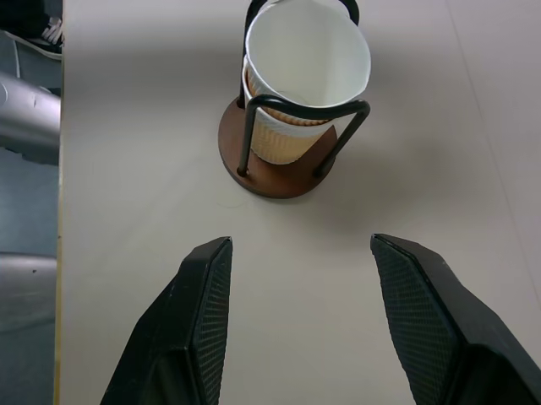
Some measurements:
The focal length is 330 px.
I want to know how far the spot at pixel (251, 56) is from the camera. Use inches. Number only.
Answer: 8.1
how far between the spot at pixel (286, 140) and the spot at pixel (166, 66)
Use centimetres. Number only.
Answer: 14.5
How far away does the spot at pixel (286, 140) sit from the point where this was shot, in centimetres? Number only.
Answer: 22.8
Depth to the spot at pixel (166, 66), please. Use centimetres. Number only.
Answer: 29.5
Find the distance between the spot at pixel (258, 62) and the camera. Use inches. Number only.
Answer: 8.7
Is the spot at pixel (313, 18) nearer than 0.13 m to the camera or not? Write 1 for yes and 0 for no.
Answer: 0
